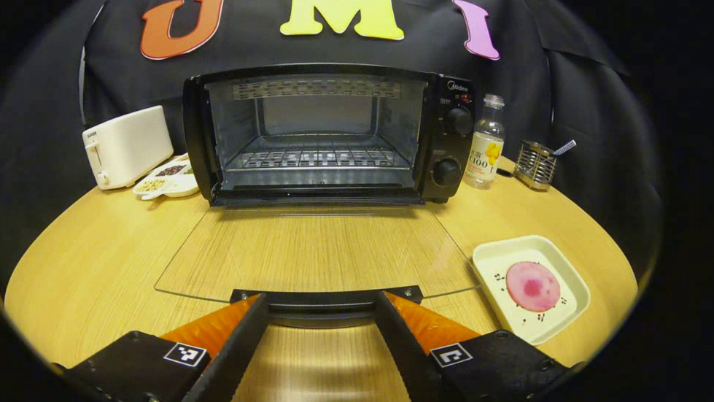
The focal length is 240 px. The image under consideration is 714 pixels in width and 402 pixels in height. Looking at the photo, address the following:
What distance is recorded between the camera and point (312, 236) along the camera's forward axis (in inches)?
9.39

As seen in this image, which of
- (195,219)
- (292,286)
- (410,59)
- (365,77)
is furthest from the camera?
(410,59)

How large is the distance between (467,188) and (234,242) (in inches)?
14.22

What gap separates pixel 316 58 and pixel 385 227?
1.604 feet

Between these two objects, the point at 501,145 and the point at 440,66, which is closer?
the point at 501,145

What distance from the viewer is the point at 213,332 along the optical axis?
80 millimetres

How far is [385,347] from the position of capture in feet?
0.429

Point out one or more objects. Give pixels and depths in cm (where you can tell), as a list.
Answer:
- oven (327, 133)
- white dish (571, 276)
- door handle (324, 297): 14.7 cm
- tabletop (79, 279)

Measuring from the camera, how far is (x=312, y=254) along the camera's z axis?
213 mm

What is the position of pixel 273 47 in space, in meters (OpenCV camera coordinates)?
(-0.187, -0.432, 0.424)

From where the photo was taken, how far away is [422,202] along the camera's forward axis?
0.290m

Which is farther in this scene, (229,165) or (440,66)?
(440,66)

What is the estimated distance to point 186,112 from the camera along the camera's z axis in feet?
0.603

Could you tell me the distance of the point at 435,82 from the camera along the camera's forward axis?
0.682ft

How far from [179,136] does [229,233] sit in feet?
1.544

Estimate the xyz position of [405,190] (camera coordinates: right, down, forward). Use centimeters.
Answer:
(6.0, -1.5, 28.2)

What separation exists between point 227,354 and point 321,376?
7.4 centimetres

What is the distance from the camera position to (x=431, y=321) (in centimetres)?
10.4
